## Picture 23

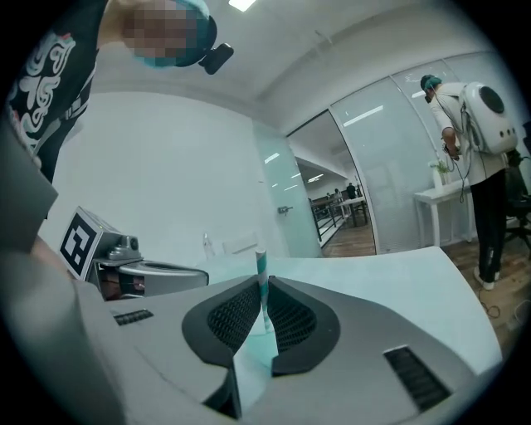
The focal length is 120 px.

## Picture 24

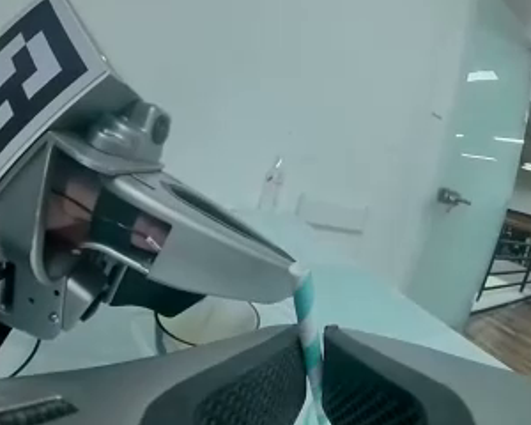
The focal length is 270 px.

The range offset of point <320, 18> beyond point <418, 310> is 0.4 m.
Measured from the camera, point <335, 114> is 1.0 m away.
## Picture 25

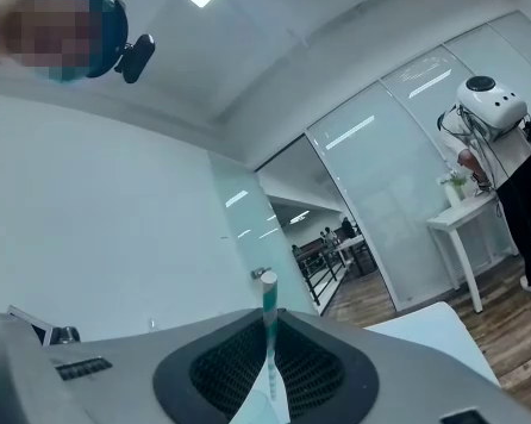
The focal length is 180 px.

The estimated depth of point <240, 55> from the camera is 1.9 m.
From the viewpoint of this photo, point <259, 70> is 2.2 m away.
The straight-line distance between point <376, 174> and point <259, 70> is 2.1 m.
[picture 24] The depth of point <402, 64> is 1.0 m.
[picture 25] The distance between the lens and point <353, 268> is 4.4 m.
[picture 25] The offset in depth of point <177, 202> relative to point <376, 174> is -0.3 m.
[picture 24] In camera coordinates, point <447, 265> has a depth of 1.4 m.
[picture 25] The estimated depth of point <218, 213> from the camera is 1.6 m.
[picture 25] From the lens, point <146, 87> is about 1.8 m away.
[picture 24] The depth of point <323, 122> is 1.0 m.
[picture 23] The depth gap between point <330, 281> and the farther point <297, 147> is 2.1 m.
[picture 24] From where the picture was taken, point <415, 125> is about 1.1 m away.
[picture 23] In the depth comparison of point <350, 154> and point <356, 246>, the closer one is point <350, 154>.
